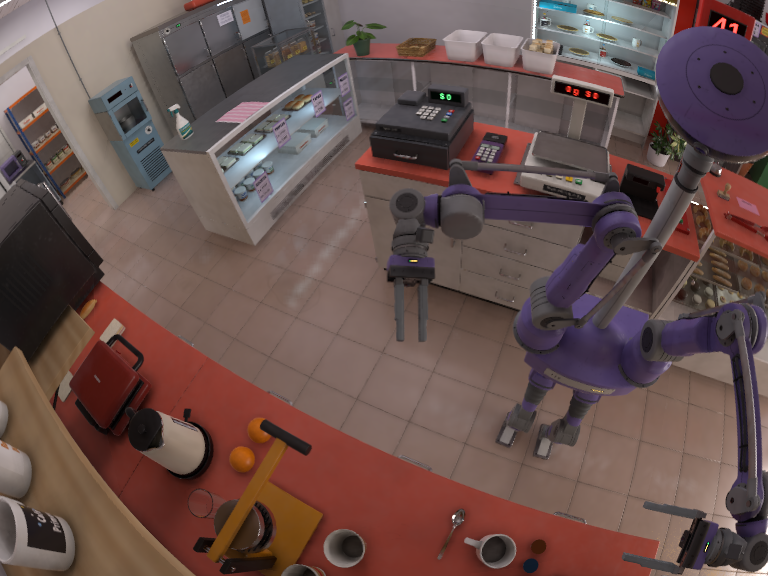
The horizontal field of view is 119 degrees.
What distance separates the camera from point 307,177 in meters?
2.992

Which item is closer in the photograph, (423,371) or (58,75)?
(423,371)

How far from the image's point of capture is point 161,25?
2479 mm

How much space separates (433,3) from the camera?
3333 mm

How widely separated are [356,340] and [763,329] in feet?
6.273

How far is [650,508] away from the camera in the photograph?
1.319ft

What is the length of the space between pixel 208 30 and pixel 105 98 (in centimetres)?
131.3

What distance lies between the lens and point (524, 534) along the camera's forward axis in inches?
27.73

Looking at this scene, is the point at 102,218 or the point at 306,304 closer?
the point at 306,304

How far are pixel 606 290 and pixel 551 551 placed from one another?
1.350 m

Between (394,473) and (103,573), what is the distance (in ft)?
2.328

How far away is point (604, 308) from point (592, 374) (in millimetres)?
207

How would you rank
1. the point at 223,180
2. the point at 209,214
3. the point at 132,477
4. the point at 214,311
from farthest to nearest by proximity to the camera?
the point at 209,214
the point at 214,311
the point at 223,180
the point at 132,477

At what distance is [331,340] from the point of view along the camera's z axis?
213.3 cm

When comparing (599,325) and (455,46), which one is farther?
(455,46)

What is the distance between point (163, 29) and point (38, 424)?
3.876m

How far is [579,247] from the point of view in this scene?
750mm

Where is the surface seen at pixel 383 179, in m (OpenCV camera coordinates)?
(-0.002, -0.510, 1.686)

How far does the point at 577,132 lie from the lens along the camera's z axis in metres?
1.442

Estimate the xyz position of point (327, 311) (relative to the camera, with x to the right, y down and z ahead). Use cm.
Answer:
(-34.9, 14.5, 226.3)

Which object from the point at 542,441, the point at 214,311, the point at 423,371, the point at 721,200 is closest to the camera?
the point at 721,200

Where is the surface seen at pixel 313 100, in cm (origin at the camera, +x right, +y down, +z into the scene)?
(-57.6, -153.1, 271.7)

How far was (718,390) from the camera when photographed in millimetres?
1535
